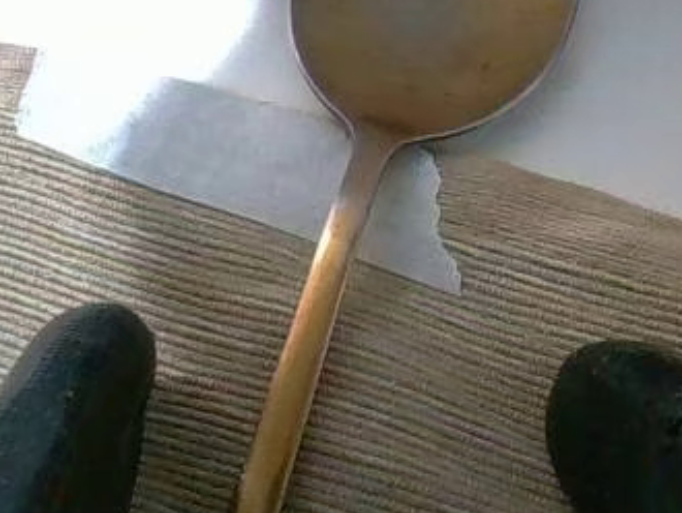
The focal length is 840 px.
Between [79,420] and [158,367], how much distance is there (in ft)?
0.105

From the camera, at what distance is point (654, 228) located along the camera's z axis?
0.111 metres

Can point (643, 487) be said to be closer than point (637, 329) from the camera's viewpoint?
Yes

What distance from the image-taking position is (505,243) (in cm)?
10.9

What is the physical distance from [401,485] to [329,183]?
4.1cm

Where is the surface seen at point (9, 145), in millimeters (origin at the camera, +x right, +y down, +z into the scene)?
(-46, -15, 114)

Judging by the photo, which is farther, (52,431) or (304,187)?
(304,187)

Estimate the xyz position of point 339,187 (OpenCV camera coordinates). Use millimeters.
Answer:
(0, -9, 114)

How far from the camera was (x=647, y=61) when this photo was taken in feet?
0.394

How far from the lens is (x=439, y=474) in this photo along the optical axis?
0.097 metres

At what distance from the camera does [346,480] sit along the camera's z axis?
0.315 ft

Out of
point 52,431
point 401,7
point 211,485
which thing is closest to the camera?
point 52,431

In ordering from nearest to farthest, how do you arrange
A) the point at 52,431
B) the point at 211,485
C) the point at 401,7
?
the point at 52,431, the point at 211,485, the point at 401,7

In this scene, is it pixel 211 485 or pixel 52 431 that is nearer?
pixel 52 431

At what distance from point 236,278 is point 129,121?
29 millimetres

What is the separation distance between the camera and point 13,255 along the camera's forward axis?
0.109 meters

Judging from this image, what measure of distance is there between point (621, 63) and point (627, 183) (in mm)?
18

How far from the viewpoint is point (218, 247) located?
110 millimetres

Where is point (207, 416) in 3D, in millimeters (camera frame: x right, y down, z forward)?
(-16, 19, 100)

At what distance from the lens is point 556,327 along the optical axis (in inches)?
4.12

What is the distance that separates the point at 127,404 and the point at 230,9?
0.217 ft

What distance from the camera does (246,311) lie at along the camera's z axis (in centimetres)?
10.5
